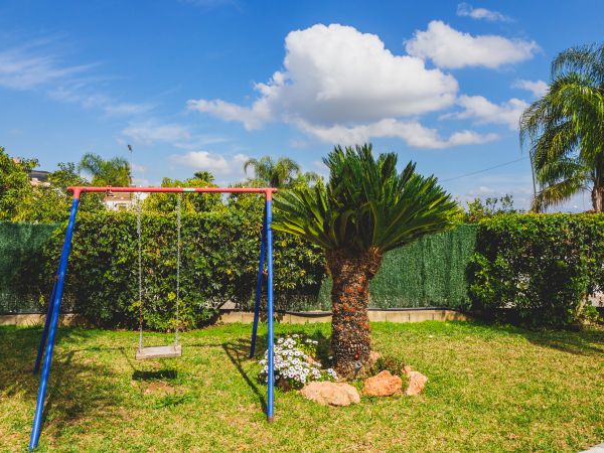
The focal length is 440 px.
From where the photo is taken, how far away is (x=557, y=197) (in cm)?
2230

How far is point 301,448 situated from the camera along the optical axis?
4774 millimetres

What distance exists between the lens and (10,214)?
555 inches

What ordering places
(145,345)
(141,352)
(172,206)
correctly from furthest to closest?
(172,206)
(145,345)
(141,352)

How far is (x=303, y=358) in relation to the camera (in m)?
6.94

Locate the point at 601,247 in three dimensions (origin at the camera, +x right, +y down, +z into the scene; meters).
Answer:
(6.87, 0.47, 10.22)

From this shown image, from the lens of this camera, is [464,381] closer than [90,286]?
Yes

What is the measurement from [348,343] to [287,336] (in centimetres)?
117

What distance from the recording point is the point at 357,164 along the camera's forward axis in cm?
640

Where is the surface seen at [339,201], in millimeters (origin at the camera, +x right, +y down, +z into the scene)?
(582, -381, 6817)

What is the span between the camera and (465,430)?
522 centimetres

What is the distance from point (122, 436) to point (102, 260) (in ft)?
19.1

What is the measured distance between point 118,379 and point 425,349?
222 inches

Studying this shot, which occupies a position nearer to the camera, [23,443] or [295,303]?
[23,443]

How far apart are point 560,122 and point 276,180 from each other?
79.4ft

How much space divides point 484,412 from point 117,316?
8.20m

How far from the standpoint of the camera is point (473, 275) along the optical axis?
1156 centimetres

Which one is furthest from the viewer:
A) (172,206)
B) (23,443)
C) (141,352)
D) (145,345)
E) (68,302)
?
(172,206)

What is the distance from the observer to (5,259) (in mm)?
10424

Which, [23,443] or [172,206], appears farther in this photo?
[172,206]

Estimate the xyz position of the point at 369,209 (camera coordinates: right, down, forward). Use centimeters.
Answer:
(99, -24, 642)

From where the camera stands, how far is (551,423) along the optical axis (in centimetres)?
540

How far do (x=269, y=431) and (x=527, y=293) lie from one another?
7.94m
